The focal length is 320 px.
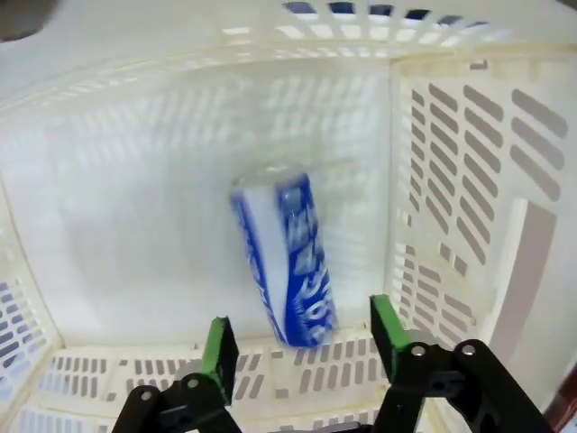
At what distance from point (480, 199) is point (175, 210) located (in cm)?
20.4

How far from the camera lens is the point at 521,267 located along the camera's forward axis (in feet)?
0.374

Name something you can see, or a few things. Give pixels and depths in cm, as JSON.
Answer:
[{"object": "blue can", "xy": [284, 257], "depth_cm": 20.4}, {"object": "Shopping basket", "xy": [469, 162], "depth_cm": 14.4}]

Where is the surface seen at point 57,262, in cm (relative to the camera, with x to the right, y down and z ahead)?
(-21.5, 2.6, 23.8)

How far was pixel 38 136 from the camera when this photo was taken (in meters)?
0.192

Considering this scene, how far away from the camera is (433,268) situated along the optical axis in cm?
20.1

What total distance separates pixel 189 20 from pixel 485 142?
0.129 metres

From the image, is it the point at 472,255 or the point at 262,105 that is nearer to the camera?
the point at 472,255

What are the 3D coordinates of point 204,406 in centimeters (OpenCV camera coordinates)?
(-2.9, 5.4, 8.9)

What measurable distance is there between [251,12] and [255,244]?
14.7 cm

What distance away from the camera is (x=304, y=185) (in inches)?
8.13

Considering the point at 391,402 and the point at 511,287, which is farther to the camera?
the point at 511,287

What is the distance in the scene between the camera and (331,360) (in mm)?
269

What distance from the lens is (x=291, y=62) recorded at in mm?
197

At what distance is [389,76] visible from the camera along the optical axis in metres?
0.206

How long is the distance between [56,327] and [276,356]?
23.2 cm

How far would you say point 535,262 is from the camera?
10.4 centimetres

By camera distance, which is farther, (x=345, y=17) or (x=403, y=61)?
(x=403, y=61)
